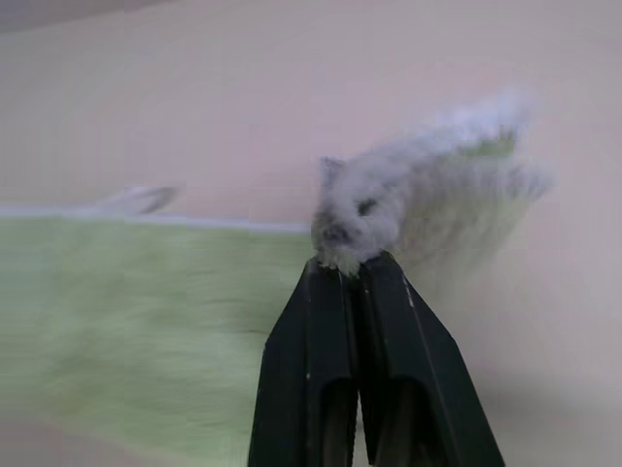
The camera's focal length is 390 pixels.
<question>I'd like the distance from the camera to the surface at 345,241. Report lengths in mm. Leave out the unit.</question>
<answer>79</answer>
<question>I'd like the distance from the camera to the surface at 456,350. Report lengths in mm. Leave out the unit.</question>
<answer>64</answer>
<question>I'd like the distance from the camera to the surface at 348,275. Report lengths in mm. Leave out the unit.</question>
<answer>76</answer>
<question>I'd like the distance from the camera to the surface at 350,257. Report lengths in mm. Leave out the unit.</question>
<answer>77</answer>
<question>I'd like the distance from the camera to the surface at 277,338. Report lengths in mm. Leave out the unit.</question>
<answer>67</answer>
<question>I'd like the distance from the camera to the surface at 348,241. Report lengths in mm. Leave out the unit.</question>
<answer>79</answer>
